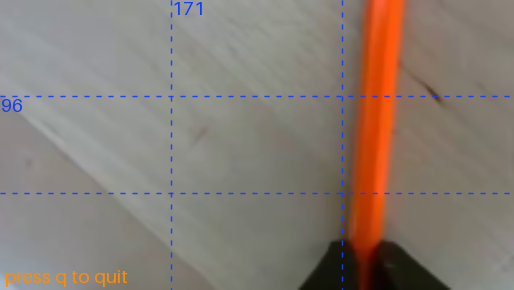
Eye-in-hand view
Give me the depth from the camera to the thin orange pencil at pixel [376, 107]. Judging by eye, the thin orange pencil at pixel [376, 107] is 8.2 centimetres from the camera.
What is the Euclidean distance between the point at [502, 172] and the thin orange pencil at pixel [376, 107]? The distance from the point at [502, 172] to the thin orange pencil at pixel [376, 107] is 2.7 centimetres.
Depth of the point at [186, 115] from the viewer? The point at [186, 115] sits 9.5 centimetres from the camera.
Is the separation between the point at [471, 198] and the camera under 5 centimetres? No
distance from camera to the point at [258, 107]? From the viewpoint of this photo, the point at [258, 107] is 9.0 centimetres away.
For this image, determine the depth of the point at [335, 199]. The camera is separated from the point at [335, 199] by 9.0 centimetres.
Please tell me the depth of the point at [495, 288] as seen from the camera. The distance from the camera to the point at [495, 288] is 8.4 centimetres.
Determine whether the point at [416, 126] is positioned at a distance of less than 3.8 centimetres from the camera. No
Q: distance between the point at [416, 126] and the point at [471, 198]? The real-world distance between the point at [416, 126] and the point at [471, 198] is approximately 1.8 centimetres.
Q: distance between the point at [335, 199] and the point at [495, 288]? Measured in 3D, the distance from the point at [335, 199] to the point at [495, 288] is 3.7 centimetres.
